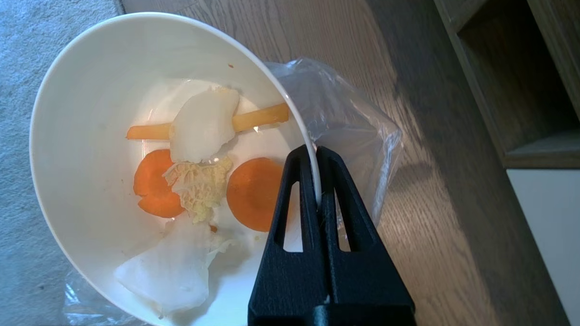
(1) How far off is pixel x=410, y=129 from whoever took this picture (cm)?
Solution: 51.3
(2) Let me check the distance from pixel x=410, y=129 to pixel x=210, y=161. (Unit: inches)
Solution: 17.4
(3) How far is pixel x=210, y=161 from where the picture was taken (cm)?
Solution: 14.3
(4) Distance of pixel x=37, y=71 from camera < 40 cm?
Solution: nope
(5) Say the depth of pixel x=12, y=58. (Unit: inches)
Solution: 23.8
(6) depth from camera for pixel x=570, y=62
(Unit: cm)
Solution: 24.3
